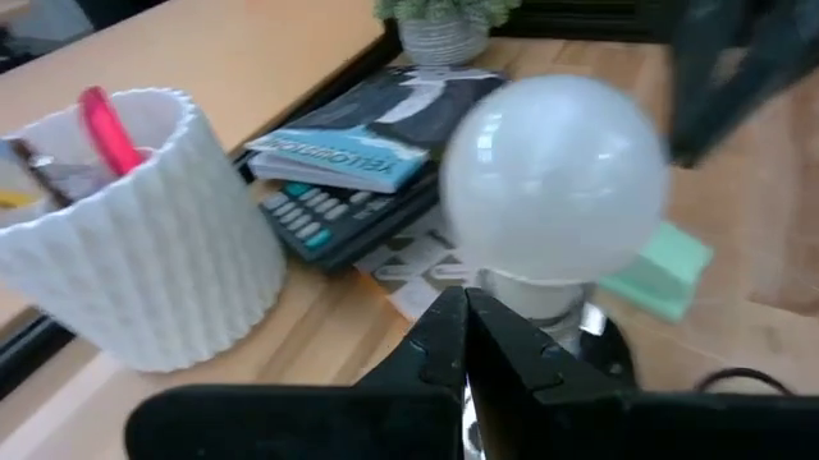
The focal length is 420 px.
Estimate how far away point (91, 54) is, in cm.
76.7
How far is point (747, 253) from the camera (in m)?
0.23
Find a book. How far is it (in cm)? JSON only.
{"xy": [360, 145], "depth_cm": 31.9}
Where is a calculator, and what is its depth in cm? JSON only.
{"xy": [330, 221], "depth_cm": 27.0}
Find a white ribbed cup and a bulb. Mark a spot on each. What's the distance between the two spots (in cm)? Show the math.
White ribbed cup: pixel (149, 266), depth ≈ 18.5 cm
Bulb: pixel (556, 174), depth ≈ 9.8 cm
Difference across the image ≈ 15.6 cm
Depth difference = 18.5 - 9.8 = 8.7 cm
Straight-line distance = √(difference across the image² + depth difference²) = √(15.6² + 8.7²) = 17.9 cm
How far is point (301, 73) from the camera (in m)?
0.53
